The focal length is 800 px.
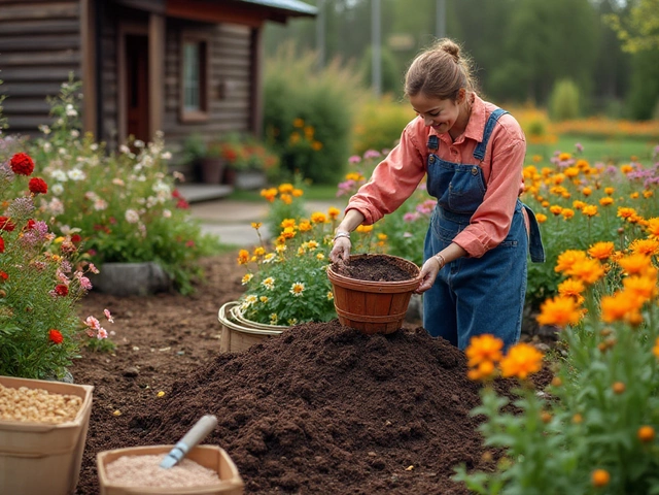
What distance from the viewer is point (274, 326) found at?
3.83m

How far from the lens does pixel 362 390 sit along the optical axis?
3.15 metres

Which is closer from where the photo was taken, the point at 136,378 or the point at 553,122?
the point at 136,378

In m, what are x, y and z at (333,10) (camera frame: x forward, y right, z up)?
(48.59, 0.22, 14.40)

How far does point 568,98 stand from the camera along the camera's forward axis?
34.2 m

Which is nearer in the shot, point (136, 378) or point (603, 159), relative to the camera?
point (136, 378)

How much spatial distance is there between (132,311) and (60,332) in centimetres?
219

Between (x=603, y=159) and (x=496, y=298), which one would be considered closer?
(x=496, y=298)

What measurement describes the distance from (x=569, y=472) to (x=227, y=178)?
37.0 ft

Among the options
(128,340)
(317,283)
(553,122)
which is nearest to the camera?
(317,283)

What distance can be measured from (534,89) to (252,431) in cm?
5049

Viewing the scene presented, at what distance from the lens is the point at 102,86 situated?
10.2 m

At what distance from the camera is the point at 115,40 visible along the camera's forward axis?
10742mm

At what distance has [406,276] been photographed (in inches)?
130

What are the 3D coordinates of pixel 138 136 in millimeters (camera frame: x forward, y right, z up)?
(12375, -2963, 1717)

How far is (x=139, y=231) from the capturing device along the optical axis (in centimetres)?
591

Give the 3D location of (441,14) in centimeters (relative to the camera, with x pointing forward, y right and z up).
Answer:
(3084, 432, 898)

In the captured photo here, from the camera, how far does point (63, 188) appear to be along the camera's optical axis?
223 inches

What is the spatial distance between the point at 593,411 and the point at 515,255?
1.65 meters

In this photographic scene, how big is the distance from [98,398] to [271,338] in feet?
2.86

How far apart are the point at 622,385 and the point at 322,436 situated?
1.31 meters

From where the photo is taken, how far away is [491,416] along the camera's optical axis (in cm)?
192

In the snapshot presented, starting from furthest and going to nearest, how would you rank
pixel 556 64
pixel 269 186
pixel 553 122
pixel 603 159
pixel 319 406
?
pixel 556 64, pixel 553 122, pixel 269 186, pixel 603 159, pixel 319 406
